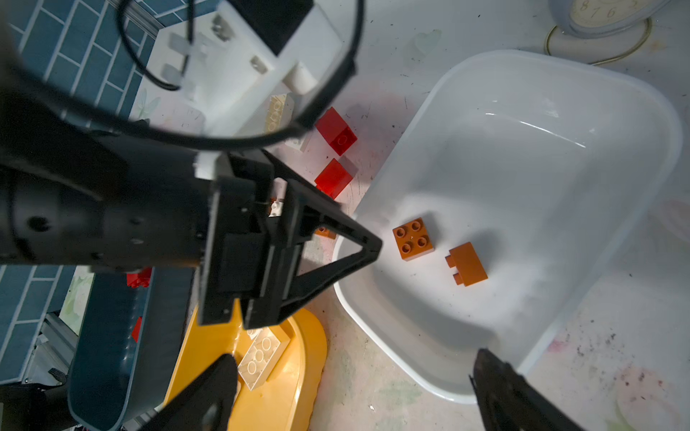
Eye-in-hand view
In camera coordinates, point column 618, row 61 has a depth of 22.1 centimeters.
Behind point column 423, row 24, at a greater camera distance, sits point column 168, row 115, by 22.3 centimeters.
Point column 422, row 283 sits 25.2 centimeters from the camera.
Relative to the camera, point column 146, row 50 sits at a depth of 65.3 centimeters.
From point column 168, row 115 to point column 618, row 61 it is 72.6 centimeters.
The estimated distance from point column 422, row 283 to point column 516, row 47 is 25.8 centimeters.
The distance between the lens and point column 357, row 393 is 25.8 centimeters.
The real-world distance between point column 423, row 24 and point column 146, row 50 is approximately 75.3 centimeters.
